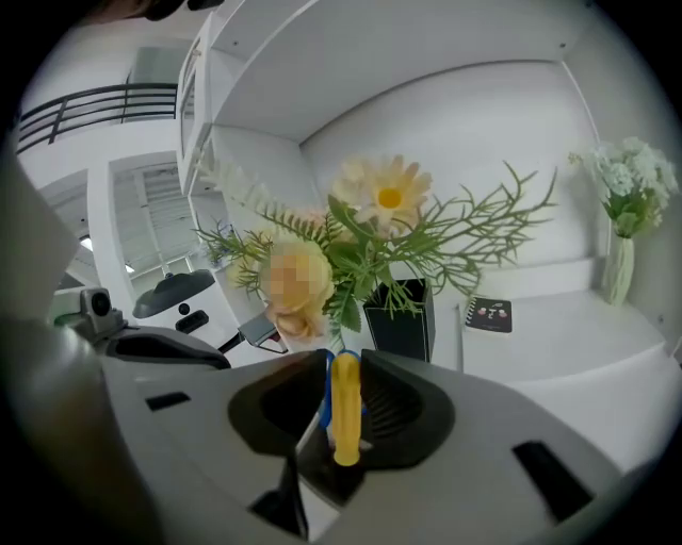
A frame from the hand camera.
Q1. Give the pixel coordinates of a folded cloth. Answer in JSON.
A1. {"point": null}

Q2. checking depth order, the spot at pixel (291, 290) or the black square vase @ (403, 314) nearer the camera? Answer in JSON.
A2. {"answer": "spot at pixel (291, 290)"}

